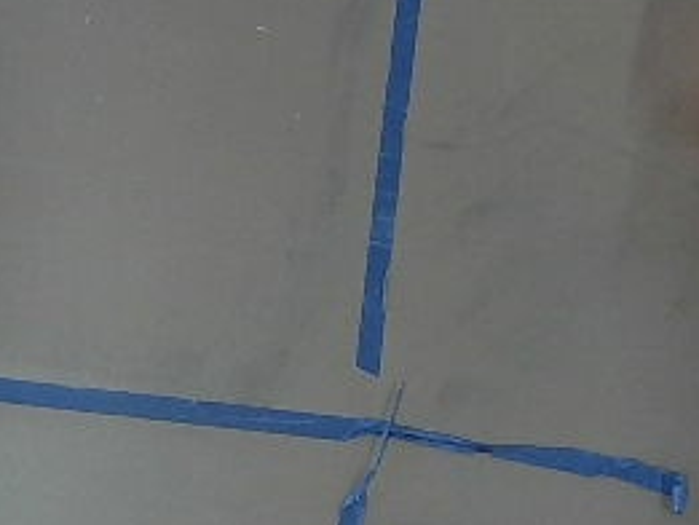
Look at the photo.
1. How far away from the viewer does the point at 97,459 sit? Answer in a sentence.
From the lens, the point at 97,459 is about 50.1 cm away.
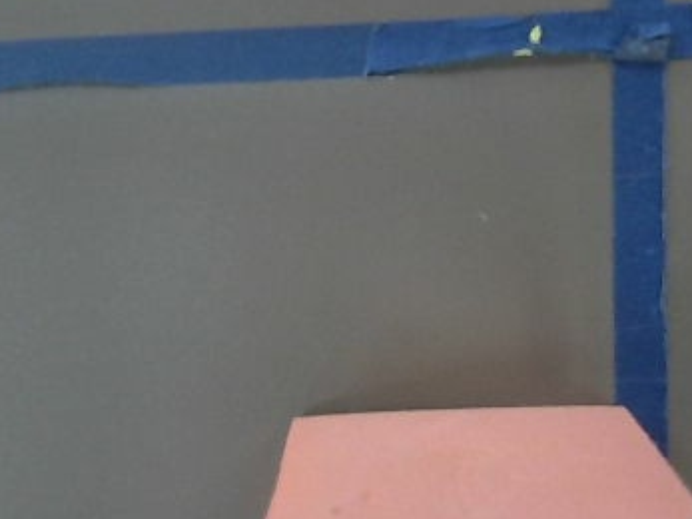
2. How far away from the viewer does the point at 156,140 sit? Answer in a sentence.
From the lens, the point at 156,140 is about 18.0 cm away.
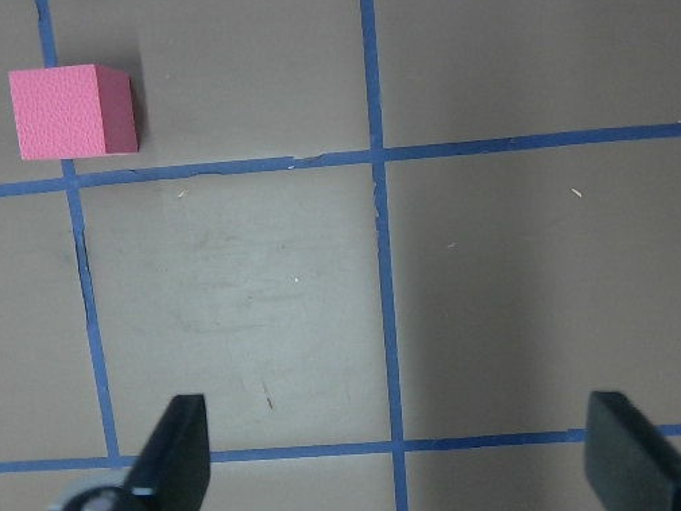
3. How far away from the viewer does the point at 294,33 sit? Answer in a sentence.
From the lens, the point at 294,33 is about 46.2 cm away.
